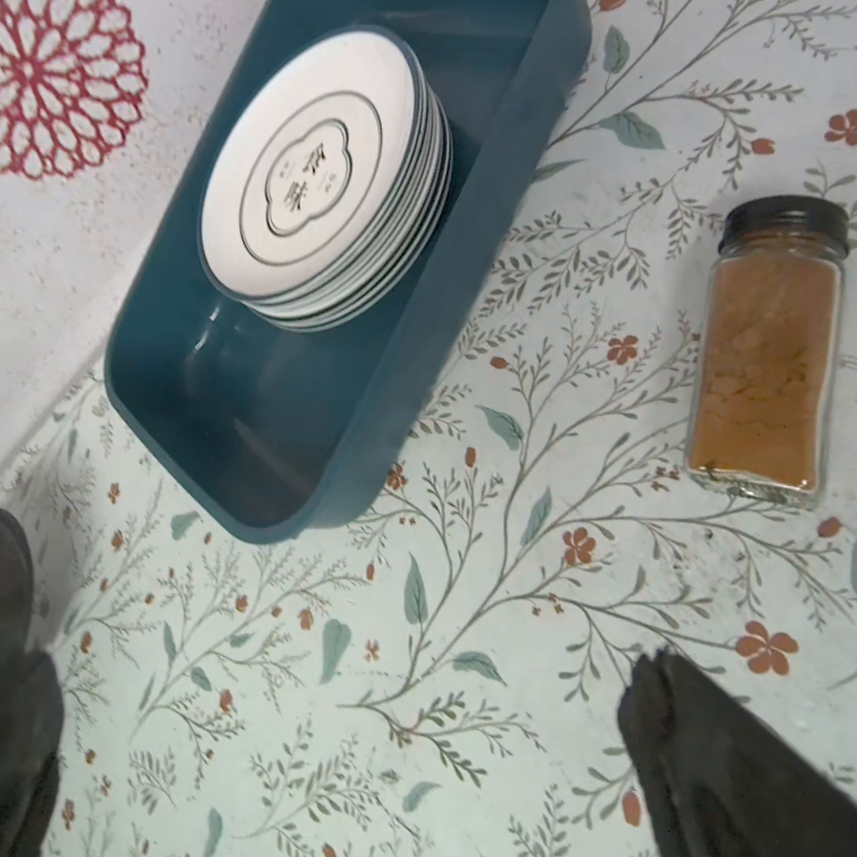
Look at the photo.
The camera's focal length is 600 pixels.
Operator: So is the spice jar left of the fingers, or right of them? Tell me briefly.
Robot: Right for the spice jar.
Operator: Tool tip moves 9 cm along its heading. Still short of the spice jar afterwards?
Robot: yes
